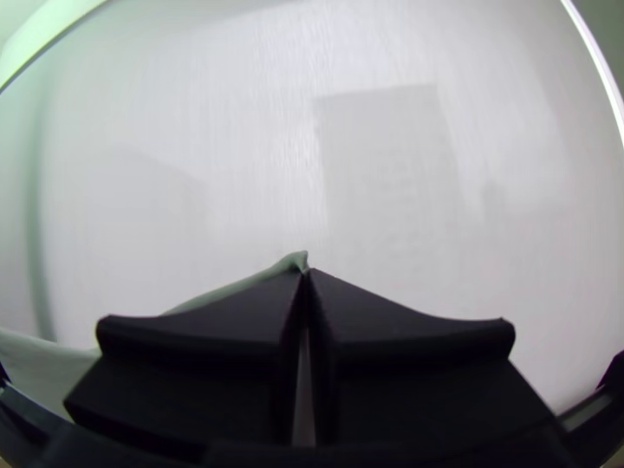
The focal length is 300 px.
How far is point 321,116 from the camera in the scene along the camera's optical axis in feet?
1.300

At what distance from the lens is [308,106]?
39.9cm

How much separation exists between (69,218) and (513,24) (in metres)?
0.955

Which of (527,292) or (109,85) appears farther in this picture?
(109,85)

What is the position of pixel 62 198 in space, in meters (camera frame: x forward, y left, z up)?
(0.469, 0.534, 0.058)

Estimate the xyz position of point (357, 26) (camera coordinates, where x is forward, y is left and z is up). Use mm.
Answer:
(389, -75, 329)

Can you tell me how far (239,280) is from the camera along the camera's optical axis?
0.411m

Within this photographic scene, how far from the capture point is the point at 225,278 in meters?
0.413

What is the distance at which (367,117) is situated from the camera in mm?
386

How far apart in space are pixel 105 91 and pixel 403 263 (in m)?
0.647

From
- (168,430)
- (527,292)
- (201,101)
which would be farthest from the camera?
(201,101)

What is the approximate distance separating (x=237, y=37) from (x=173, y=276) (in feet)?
1.349

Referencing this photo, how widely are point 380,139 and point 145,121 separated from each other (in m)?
0.401

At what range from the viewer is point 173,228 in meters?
0.427

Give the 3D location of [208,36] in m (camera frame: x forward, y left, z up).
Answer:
(0.425, 0.188, 0.349)

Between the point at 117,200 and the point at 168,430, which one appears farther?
the point at 117,200

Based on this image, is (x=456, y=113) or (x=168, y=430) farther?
(x=456, y=113)

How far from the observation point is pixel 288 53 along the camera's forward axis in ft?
1.326

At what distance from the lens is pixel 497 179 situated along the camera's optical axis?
35.9 cm

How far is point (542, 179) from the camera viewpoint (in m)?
0.347

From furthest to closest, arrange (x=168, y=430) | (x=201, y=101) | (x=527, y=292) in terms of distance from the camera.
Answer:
1. (x=201, y=101)
2. (x=527, y=292)
3. (x=168, y=430)

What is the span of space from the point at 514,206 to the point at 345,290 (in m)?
0.398

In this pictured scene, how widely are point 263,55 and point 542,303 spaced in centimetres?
58.8
